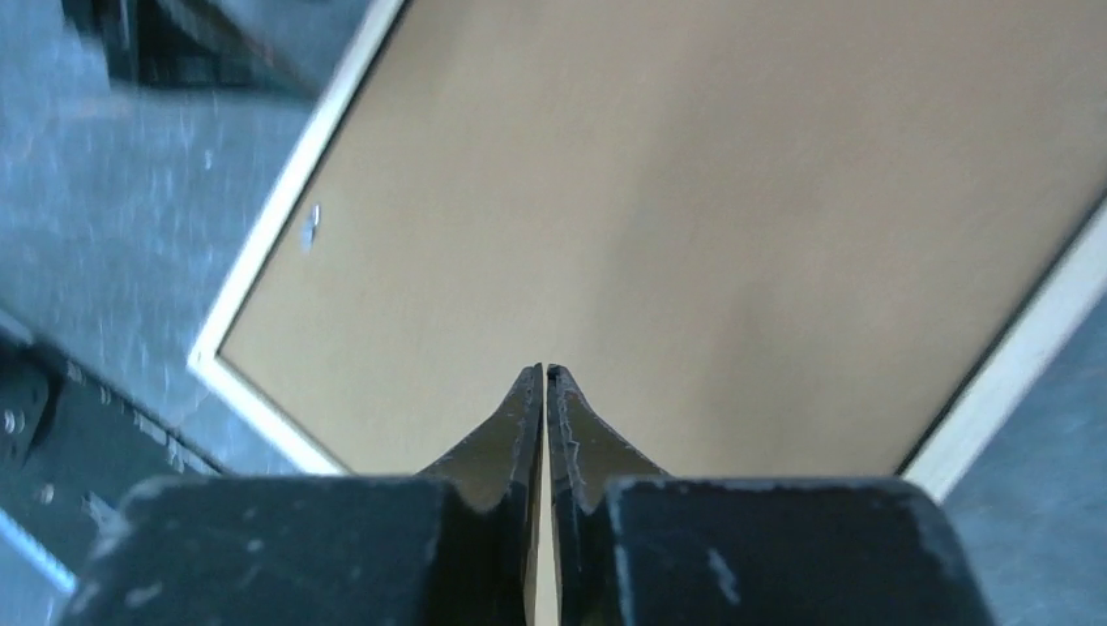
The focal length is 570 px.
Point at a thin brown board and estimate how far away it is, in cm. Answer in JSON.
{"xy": [731, 202], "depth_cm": 24.9}
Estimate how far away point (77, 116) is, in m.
0.381
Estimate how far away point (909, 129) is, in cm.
22.9
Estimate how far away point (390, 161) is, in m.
0.303
